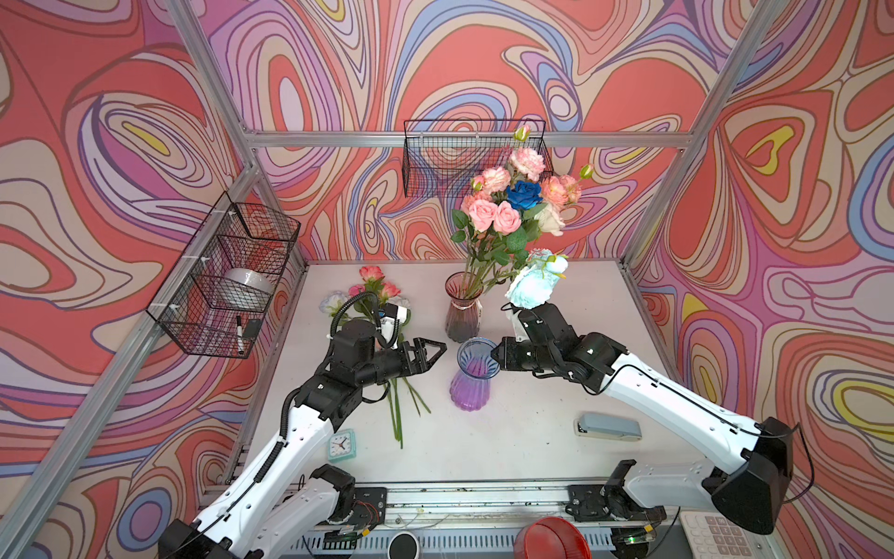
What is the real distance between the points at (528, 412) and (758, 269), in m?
0.61
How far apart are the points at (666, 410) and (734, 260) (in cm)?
56.6
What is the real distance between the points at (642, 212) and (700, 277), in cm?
32.5
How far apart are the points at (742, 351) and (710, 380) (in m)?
0.14
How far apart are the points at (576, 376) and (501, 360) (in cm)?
16.6
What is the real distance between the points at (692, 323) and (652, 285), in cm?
23.1
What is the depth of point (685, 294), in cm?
98.1
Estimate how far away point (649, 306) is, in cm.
117.4
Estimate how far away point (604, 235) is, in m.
1.22
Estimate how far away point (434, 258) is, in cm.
127.4
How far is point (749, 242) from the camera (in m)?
0.77
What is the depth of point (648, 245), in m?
1.18
